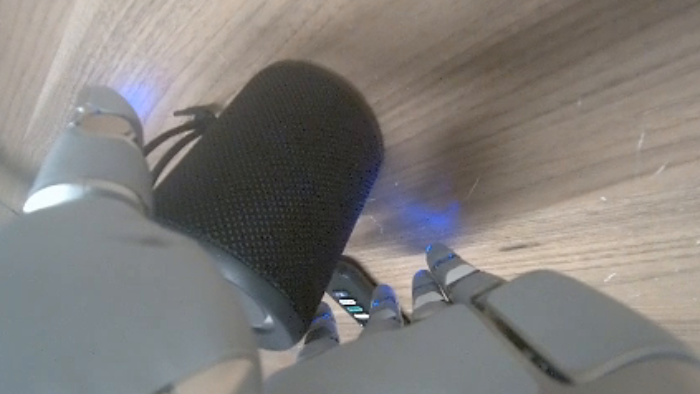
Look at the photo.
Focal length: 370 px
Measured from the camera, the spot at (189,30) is 8 in away.
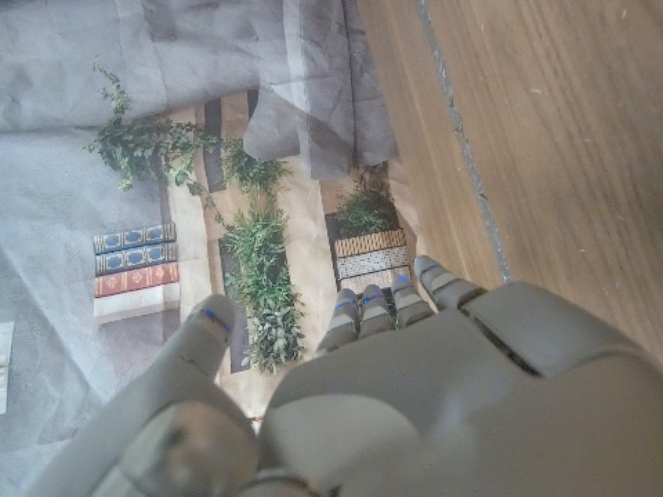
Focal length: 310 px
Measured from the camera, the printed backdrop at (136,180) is 22 in away.
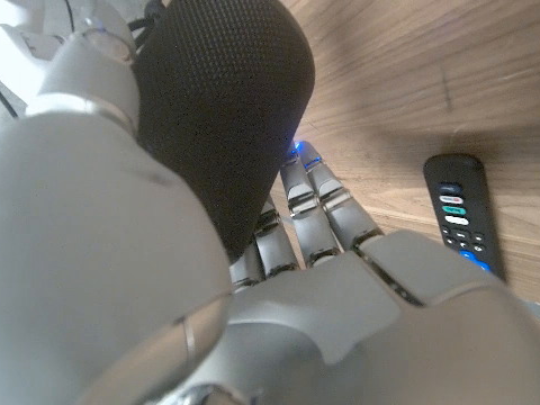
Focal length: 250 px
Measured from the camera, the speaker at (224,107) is 3 in away.
